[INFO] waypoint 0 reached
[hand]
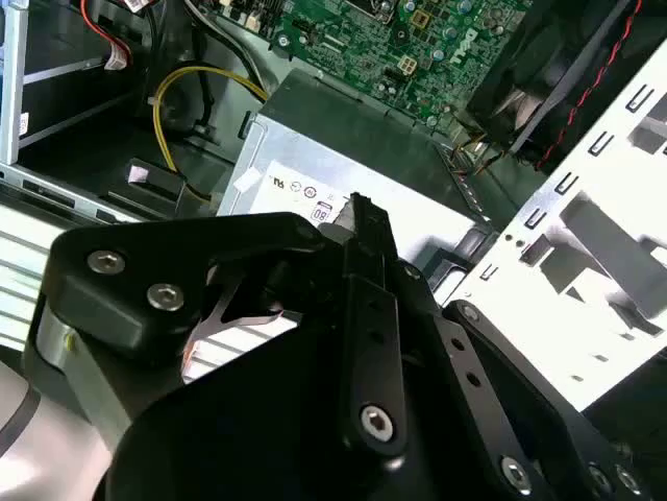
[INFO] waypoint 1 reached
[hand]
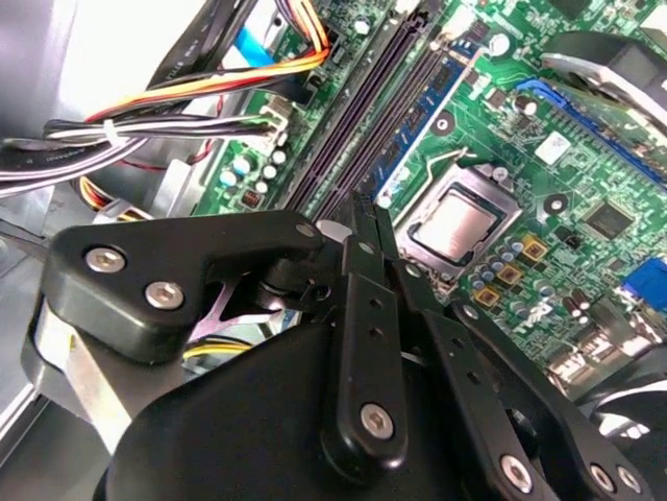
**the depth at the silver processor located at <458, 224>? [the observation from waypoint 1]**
Somewhere near 0.211 m.

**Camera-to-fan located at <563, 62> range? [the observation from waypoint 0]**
0.196 m.

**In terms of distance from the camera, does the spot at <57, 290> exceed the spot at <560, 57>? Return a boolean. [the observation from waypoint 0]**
False

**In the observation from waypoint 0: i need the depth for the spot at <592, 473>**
0.078 m or so.

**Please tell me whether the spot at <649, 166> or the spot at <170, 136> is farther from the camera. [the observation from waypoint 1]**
Looks like the spot at <649, 166>.

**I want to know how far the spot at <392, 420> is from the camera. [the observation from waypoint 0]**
It's about 0.068 m away.

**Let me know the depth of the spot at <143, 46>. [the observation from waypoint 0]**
Somewhere near 0.322 m.

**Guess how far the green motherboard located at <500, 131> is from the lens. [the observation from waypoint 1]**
Around 0.192 m.

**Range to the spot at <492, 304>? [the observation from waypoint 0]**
Approximately 0.451 m.

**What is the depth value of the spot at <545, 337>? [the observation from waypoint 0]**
Its depth is about 0.474 m.

